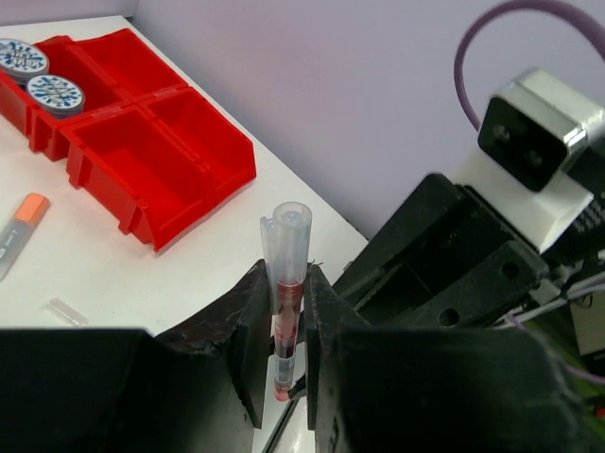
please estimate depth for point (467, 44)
56.0 centimeters
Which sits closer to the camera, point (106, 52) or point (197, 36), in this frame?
Point (106, 52)
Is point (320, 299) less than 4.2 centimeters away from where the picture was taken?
No
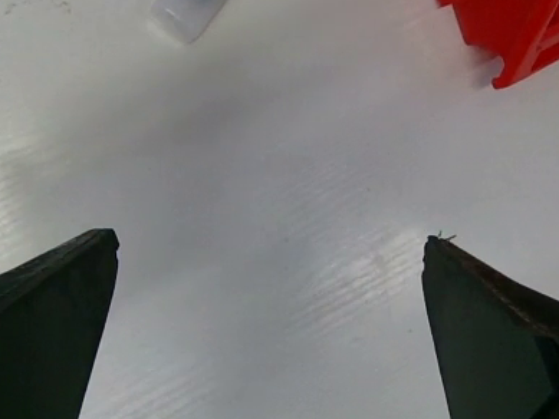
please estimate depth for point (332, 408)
29.9 centimeters
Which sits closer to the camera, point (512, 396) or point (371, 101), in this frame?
Point (512, 396)
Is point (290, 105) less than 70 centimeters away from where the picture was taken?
Yes
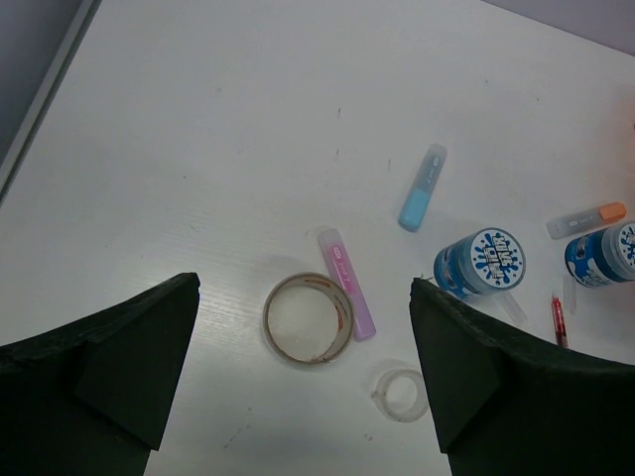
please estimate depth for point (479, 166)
49.0 centimeters
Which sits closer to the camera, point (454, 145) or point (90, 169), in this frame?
Point (90, 169)
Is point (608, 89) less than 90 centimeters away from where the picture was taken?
Yes
